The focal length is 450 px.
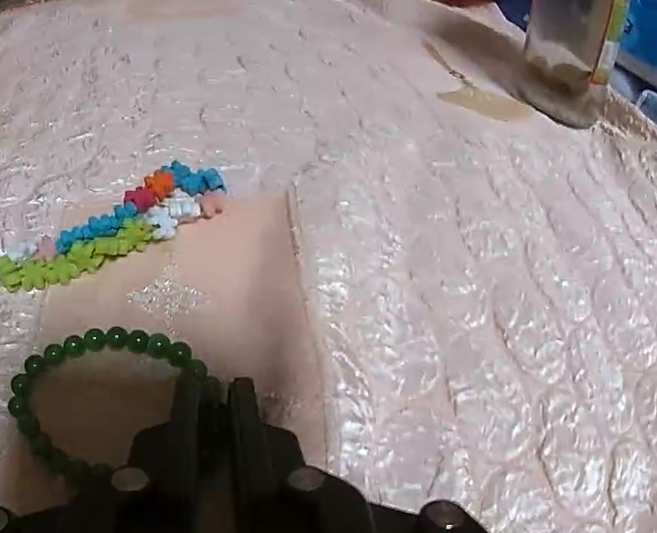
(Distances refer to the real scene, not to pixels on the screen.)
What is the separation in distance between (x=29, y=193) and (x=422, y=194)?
0.595 feet

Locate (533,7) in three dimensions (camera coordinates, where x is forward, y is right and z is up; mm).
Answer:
(253, 156, 174)

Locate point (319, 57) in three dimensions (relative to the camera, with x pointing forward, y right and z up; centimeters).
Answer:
(28.7, 0.0, 14.2)

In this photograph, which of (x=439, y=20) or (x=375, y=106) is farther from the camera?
(x=439, y=20)

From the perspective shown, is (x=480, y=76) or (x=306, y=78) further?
(x=480, y=76)

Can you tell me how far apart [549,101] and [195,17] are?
11.43 inches

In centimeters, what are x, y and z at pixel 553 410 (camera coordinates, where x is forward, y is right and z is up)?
(13.6, 8.0, -4.6)

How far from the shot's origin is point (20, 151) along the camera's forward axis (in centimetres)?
19.7

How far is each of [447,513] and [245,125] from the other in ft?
0.66

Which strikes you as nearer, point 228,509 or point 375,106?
point 228,509

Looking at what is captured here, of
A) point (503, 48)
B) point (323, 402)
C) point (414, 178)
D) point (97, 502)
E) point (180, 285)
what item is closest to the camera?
point (97, 502)

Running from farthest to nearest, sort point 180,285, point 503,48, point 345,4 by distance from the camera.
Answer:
point 345,4, point 503,48, point 180,285

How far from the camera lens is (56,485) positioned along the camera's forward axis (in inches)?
3.87

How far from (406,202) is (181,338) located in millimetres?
110

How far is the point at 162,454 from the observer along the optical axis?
7.9 cm

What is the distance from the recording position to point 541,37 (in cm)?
25.6

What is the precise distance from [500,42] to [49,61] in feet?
1.22

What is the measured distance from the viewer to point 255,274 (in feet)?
0.51

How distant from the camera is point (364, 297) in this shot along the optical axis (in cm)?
15.5

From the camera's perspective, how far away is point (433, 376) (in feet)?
0.46

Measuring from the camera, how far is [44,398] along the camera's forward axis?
0.12m

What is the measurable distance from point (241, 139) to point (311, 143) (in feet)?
0.11

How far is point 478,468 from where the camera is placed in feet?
0.40
